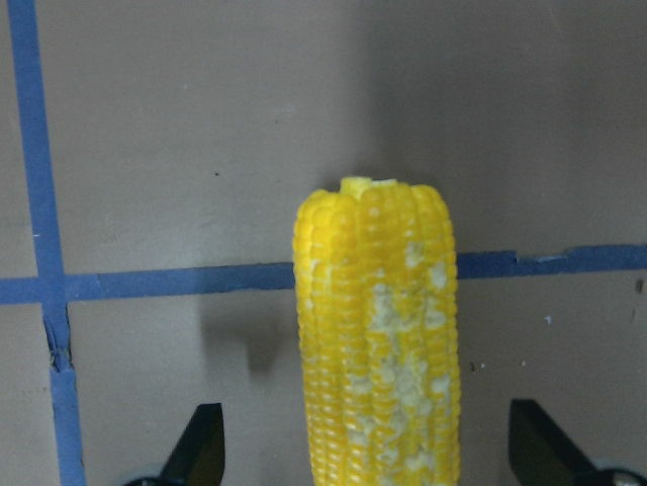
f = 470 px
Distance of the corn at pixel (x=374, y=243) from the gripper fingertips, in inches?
2.6
